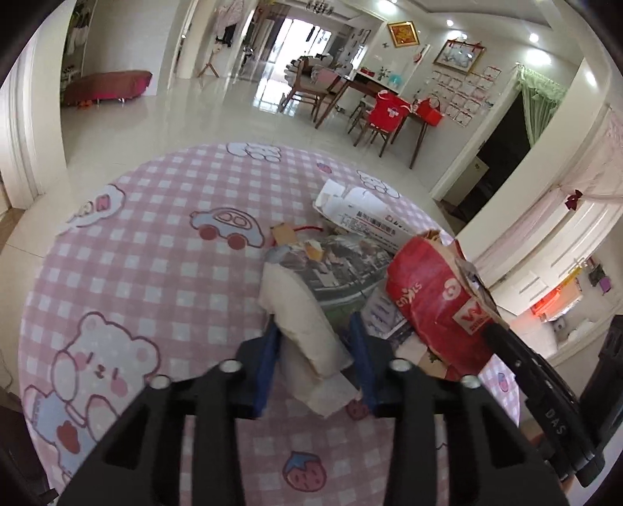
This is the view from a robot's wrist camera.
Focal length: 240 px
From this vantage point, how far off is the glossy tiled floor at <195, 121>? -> It's roughly 66.3 inches from the lens.
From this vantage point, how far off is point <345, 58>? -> It's roughly 133.0 inches from the lens.
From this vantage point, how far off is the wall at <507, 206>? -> It's roughly 49.7 inches from the lens.
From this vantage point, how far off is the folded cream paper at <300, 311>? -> It's roughly 4.5 inches from the lens.
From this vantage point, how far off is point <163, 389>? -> It's roughly 2.4 inches from the lens.
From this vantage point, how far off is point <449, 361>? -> It's roughly 5.3 inches from the lens.
